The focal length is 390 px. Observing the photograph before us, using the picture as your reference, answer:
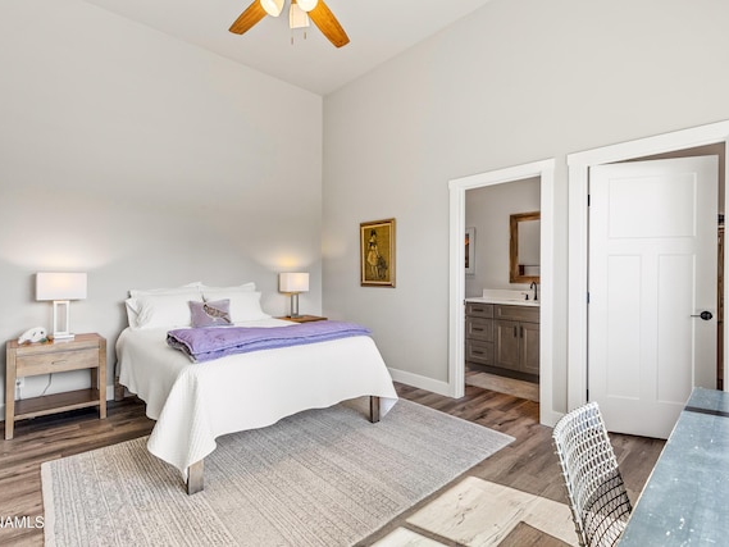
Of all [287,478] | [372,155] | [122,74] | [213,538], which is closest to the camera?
[213,538]

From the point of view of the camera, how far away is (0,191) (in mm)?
3145

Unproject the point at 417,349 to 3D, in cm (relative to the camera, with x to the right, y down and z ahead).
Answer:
(57, 82, 429)

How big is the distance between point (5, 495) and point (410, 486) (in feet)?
7.44

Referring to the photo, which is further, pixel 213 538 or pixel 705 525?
pixel 213 538

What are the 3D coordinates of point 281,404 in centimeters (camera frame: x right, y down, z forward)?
(-56, 87, 259)

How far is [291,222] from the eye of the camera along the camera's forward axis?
5.17 m

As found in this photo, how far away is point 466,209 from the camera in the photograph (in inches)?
231

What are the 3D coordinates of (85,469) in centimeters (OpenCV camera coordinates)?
(-174, 122, 238)

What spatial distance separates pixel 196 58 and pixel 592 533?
507 centimetres

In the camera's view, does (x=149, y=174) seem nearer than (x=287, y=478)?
No

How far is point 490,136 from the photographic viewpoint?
3635 mm

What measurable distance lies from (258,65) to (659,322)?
4.77 metres

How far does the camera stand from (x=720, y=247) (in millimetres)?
3874

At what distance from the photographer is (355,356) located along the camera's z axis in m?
3.05

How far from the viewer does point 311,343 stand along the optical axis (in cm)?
291

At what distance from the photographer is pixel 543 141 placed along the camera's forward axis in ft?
10.7

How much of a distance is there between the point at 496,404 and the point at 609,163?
227 centimetres

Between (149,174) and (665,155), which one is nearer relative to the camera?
(665,155)

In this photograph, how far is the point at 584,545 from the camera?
3.79 feet

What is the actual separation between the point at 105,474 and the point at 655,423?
373cm

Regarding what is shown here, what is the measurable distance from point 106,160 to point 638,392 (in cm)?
498

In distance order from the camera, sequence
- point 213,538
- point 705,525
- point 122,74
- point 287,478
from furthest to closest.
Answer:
point 122,74 → point 287,478 → point 213,538 → point 705,525
